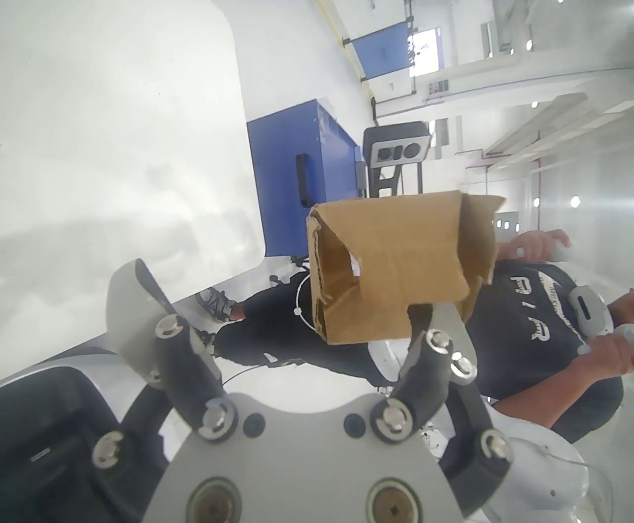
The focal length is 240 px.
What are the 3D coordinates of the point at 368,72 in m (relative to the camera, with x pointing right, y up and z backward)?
(1.187, 3.676, -4.445)

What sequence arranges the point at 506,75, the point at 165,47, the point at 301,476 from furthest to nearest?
1. the point at 506,75
2. the point at 165,47
3. the point at 301,476

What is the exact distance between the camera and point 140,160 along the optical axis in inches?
13.56

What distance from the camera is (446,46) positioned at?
4429 mm

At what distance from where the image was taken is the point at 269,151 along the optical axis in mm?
662

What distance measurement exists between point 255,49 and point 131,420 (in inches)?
96.71

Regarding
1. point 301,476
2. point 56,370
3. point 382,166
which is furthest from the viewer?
point 56,370

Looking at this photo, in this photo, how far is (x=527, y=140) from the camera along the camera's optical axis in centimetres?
553.7

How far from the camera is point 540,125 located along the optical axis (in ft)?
16.440

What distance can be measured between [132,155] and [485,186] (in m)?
8.045

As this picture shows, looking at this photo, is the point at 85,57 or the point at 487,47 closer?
the point at 85,57

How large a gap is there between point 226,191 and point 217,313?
960 millimetres

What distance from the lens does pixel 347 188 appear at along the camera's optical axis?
0.915 m

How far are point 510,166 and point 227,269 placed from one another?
27.027 ft

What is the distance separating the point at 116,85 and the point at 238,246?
334 millimetres

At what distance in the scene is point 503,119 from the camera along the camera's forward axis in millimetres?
5520

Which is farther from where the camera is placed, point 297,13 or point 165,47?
point 297,13

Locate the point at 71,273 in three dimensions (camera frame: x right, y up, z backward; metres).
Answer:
(-0.282, -0.014, -0.267)

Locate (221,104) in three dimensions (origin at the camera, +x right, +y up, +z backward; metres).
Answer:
(-0.186, 0.336, -0.496)

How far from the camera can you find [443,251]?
0.104 metres

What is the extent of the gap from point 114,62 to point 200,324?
116.9 cm

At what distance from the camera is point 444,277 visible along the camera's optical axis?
0.103 metres
